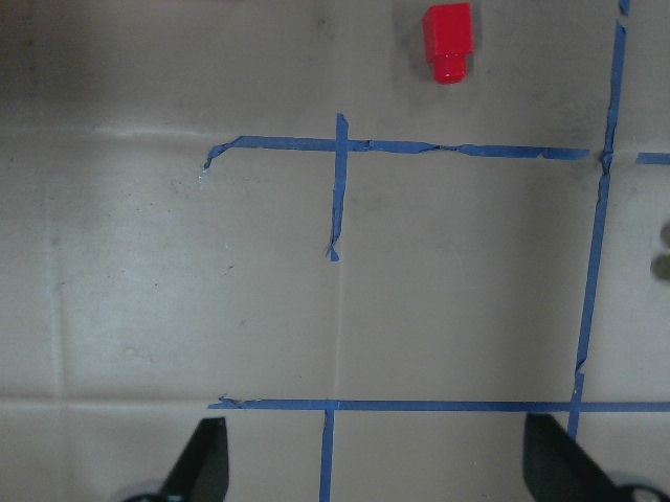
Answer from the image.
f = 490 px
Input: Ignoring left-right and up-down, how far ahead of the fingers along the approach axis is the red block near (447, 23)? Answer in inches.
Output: Roughly 9.6in.
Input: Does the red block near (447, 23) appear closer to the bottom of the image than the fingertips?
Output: No.
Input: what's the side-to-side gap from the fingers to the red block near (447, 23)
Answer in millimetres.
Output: Should be 73mm to the right.
